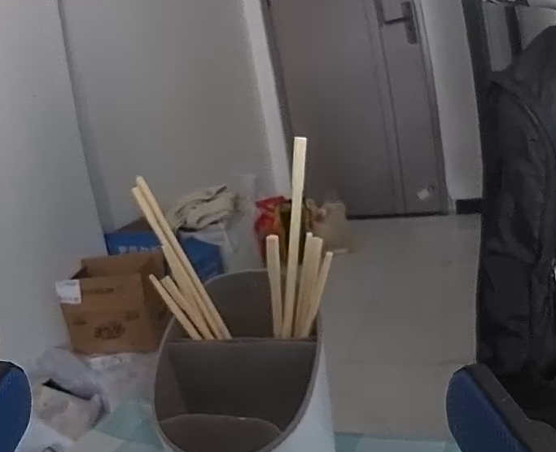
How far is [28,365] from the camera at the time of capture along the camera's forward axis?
1200mm

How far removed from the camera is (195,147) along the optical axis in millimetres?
2074

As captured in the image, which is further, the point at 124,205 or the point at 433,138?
the point at 433,138

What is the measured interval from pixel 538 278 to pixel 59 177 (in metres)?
1.274

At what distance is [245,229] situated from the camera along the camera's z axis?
177.9 centimetres

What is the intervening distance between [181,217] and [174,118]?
509 mm

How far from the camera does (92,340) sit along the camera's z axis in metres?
1.263

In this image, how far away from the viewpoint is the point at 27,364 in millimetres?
1195

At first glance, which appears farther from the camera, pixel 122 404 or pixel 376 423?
pixel 376 423

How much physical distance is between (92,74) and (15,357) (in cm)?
91.8

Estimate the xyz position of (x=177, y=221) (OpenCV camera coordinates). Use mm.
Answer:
(-330, -13, 1639)

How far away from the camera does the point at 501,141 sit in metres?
0.467

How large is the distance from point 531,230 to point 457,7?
2.148 meters

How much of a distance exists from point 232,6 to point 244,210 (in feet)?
4.139

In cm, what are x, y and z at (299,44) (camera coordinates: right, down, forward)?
(12.8, -97.4, 258.0)

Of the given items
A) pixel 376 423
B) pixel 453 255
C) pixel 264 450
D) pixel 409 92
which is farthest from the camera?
pixel 409 92

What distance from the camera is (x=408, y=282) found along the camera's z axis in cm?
177.5

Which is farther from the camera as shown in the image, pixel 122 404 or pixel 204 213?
pixel 204 213

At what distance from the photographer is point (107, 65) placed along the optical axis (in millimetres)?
1576

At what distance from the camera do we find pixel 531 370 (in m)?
0.474

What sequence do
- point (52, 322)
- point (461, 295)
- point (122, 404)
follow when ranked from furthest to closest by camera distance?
point (461, 295) > point (52, 322) > point (122, 404)

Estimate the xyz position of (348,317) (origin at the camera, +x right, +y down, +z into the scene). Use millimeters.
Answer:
(229, 292, 1589)

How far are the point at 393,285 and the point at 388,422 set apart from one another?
791 millimetres
